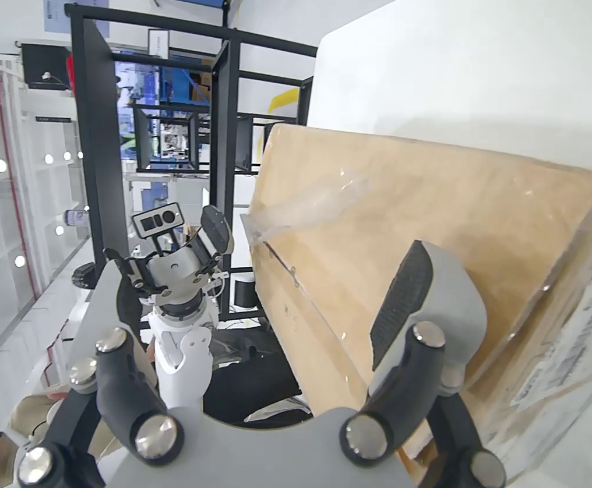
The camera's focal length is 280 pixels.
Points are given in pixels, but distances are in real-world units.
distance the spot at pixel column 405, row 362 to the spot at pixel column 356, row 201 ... 112 mm
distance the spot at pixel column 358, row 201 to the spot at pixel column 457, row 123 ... 206 mm
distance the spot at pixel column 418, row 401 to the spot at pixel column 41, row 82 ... 3495 mm
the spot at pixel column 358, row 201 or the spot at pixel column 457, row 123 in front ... The spot at pixel column 358, row 201
